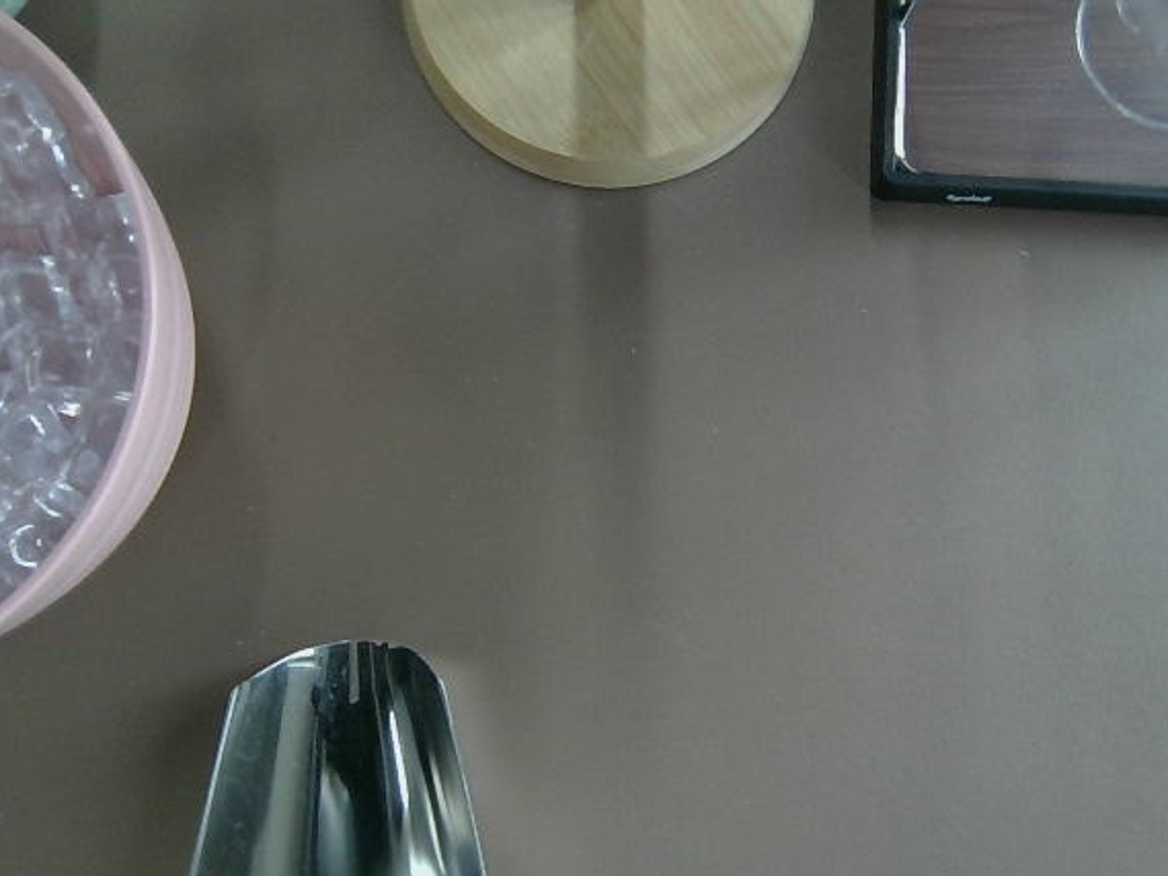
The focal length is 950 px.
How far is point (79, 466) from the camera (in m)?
0.273
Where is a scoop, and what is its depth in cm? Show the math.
Location: (339, 860)
Endpoints: (204, 812), (471, 812)
Size in the image = 471 - 204 = 267 px
Actual size ~ 8.4 cm
Distance from the camera = focal length * actual size / size in the image = 950 * 8.4 / 267 = 29.9 cm
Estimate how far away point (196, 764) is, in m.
0.325
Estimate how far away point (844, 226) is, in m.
0.347
